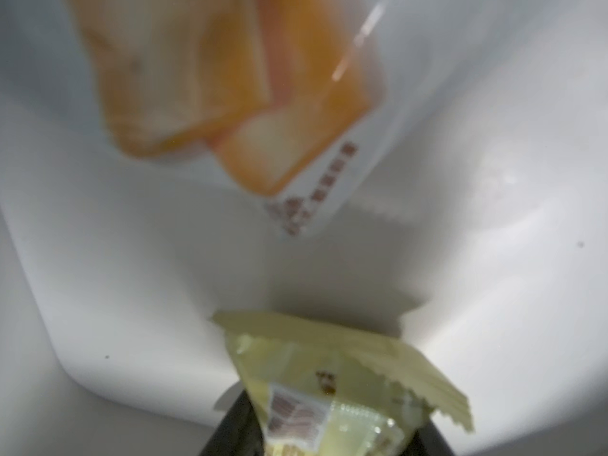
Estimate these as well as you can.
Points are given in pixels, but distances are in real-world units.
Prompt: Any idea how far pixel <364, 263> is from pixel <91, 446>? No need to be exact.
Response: 5 inches

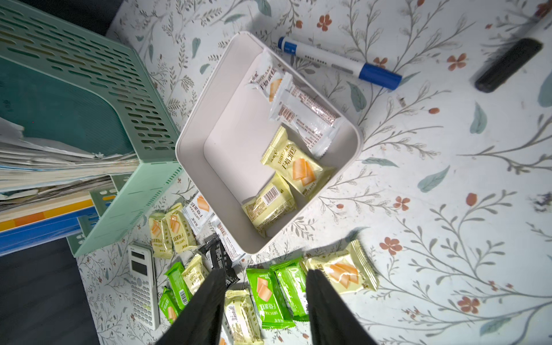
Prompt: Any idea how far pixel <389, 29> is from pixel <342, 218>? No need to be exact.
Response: 8 inches

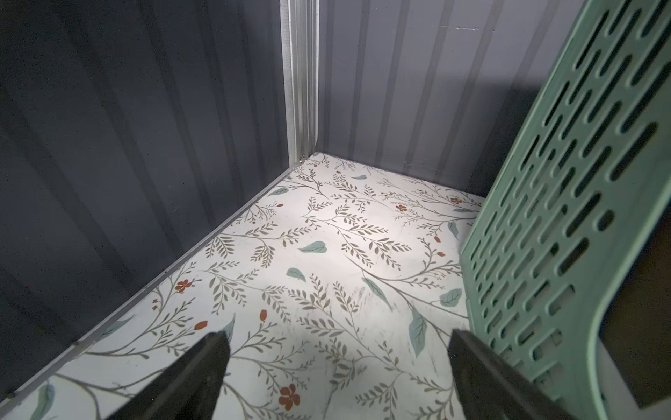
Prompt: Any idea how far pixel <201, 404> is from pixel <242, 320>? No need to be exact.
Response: 5 inches

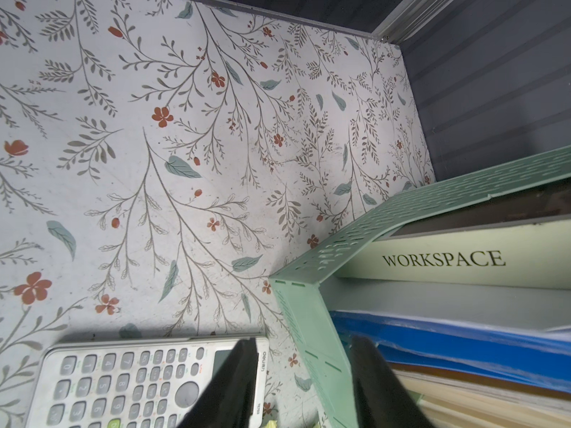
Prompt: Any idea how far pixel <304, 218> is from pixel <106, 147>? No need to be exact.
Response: 8 inches

